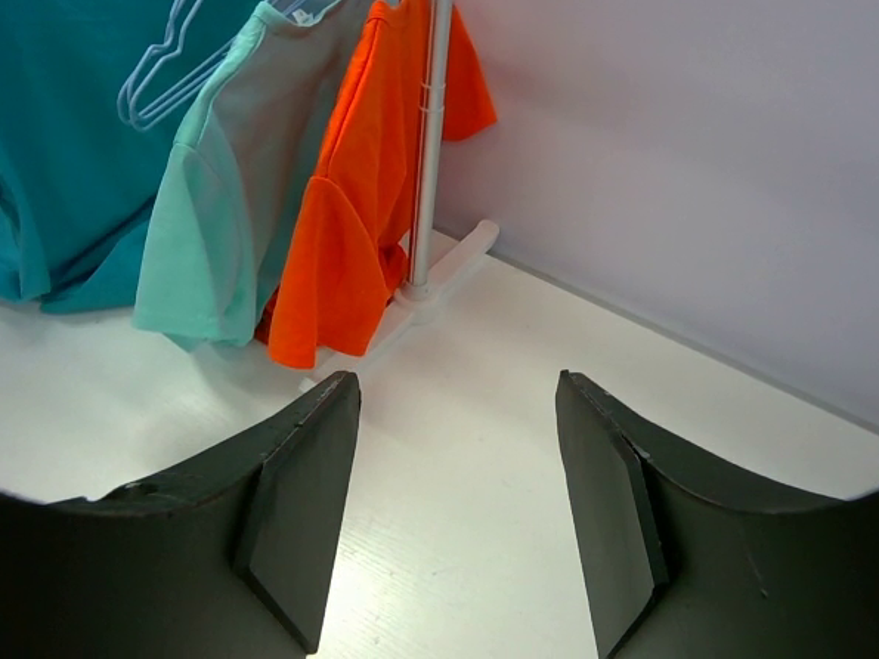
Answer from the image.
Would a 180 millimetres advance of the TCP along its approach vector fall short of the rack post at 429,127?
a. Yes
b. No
a

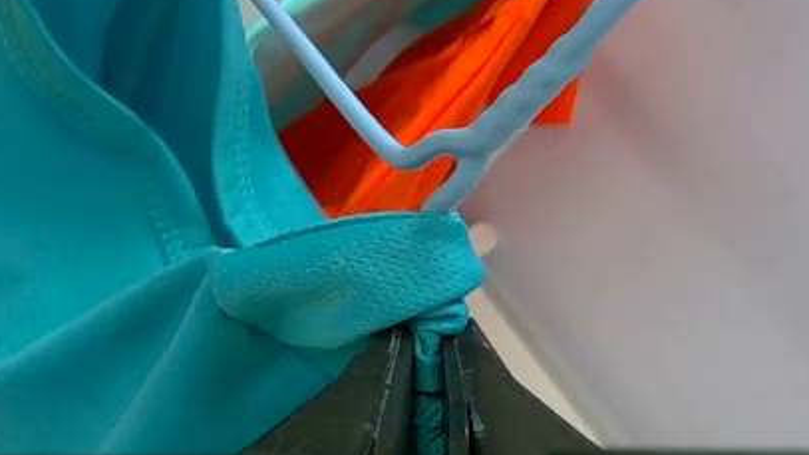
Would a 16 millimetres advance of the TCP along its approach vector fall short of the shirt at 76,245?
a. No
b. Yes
b

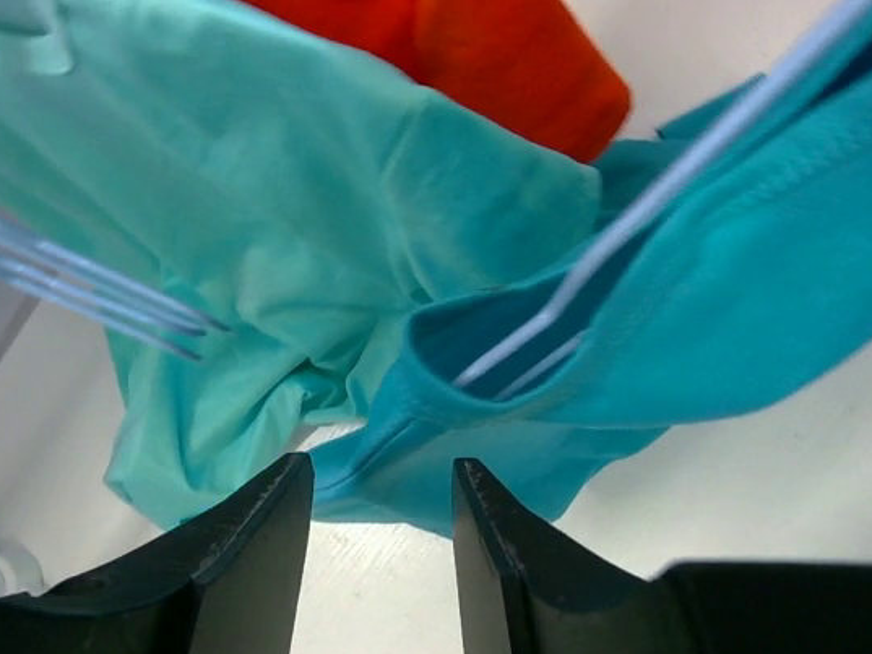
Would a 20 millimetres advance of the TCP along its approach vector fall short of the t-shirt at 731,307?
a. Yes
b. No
a

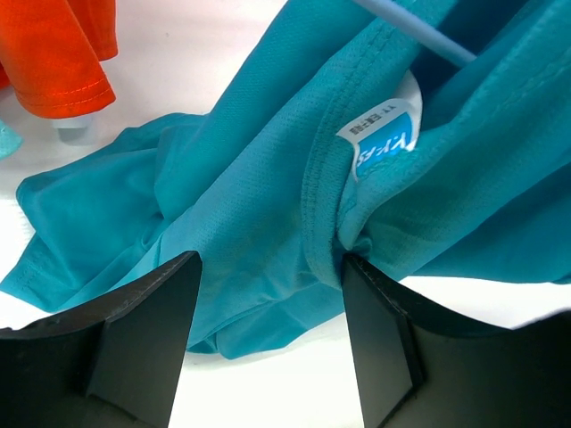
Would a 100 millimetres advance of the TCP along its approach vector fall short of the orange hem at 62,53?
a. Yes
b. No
b

